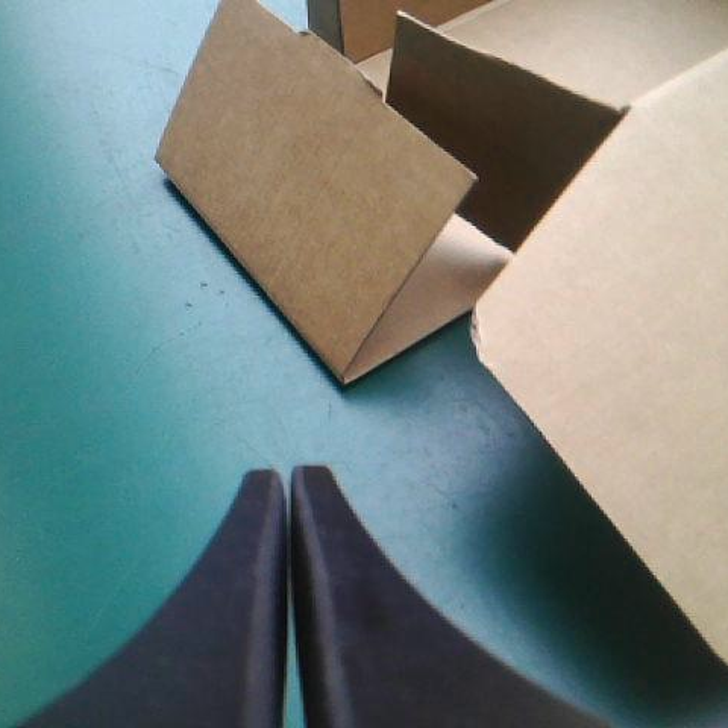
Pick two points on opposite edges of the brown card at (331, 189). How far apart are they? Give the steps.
Physical size: about 18.0 cm
Edge pixels: (205, 40), (444, 322)
Apparent size = sqrt((444 - 205)^2 + (322 - 40)^2) = 370 px
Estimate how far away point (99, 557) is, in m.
0.29
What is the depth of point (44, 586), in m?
0.28
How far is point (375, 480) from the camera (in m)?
0.29
